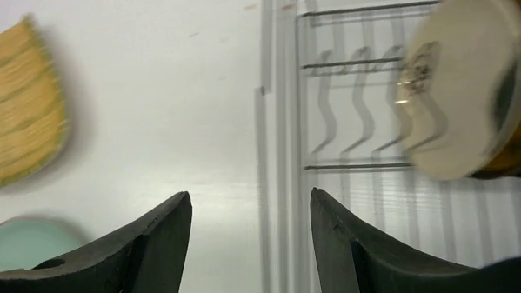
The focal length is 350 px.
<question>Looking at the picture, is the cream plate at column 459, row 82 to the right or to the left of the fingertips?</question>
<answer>right</answer>
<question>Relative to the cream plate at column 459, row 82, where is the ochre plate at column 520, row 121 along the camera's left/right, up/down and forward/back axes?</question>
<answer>right by 2.2 cm; down by 3.3 cm; back by 3.3 cm</answer>
